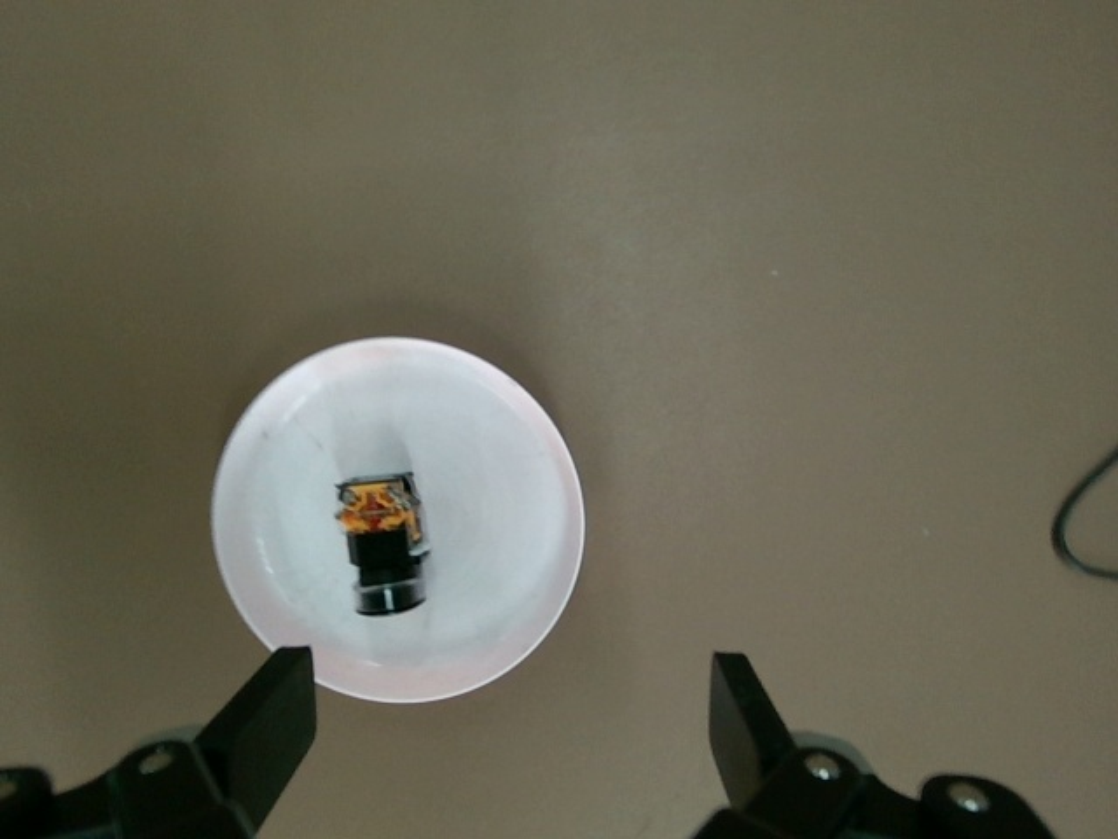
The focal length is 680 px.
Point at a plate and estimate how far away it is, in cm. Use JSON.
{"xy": [374, 406], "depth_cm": 34.5}
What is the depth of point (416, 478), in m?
0.351
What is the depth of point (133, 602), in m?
0.360
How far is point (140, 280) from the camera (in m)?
0.343
